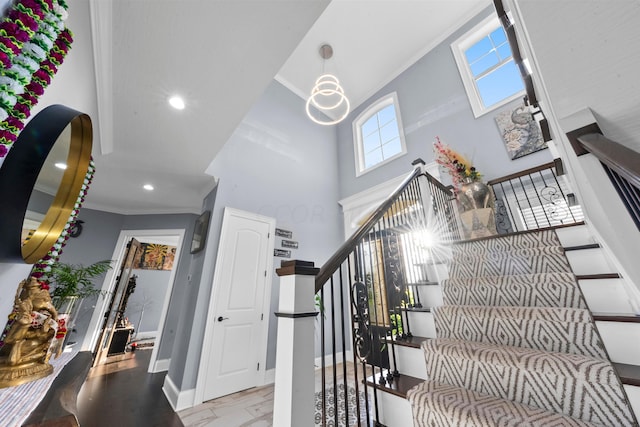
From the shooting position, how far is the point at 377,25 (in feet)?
15.4

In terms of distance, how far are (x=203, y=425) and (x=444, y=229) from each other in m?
3.20

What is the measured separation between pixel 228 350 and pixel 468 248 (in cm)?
308

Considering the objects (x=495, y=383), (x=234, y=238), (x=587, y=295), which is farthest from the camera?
(x=234, y=238)

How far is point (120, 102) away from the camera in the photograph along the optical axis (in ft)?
6.30

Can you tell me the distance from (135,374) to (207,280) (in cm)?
222

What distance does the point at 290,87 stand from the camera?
17.9 ft

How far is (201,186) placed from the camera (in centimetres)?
356

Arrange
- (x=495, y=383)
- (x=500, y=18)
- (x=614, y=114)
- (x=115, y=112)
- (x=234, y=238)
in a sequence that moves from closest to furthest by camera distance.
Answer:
1. (x=614, y=114)
2. (x=495, y=383)
3. (x=500, y=18)
4. (x=115, y=112)
5. (x=234, y=238)

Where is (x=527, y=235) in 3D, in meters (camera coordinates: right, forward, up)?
(1.78, 1.90, -0.19)

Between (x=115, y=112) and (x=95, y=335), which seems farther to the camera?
(x=95, y=335)

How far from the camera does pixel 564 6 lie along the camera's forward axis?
0.85m

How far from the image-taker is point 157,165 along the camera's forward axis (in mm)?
2920

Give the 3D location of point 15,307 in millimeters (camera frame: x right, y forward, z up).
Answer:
(-1733, 1257, -535)

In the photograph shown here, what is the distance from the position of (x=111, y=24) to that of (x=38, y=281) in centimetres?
170

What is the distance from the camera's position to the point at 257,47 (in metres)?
1.52

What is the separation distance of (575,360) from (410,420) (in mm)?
819

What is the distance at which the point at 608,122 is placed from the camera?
2.96 ft

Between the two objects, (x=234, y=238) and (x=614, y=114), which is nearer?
(x=614, y=114)

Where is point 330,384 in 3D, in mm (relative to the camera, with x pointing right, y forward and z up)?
(134, 2814, -2180)

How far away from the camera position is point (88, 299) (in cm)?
378

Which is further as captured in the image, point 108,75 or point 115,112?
point 115,112

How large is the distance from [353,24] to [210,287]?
18.7 feet
